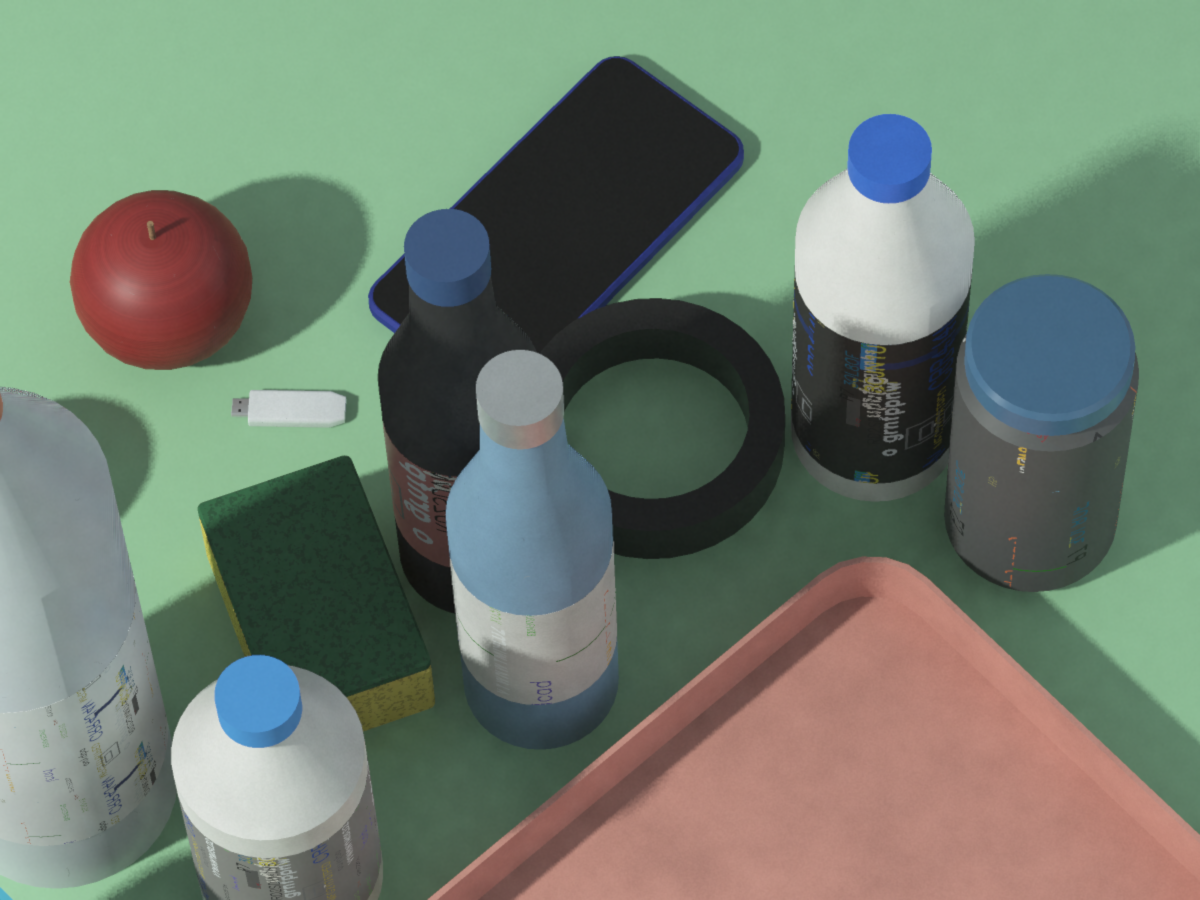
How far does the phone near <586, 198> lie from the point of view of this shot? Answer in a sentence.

As far as I can tell, the phone near <586, 198> is 1.99 meters from the camera.

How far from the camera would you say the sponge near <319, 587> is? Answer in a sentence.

Relative to the camera, the sponge near <319, 587> sits at a depth of 1.87 meters.

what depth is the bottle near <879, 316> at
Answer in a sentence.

The range from the camera to the bottle near <879, 316> is 1.81 meters.

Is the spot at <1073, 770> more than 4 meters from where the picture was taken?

No

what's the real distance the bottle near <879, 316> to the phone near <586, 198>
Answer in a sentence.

Taking depth into account, the bottle near <879, 316> and the phone near <586, 198> are 0.22 meters apart.

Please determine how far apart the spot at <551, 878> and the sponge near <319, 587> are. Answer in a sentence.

The vector from the spot at <551, 878> to the sponge near <319, 587> has a length of 0.14 meters.

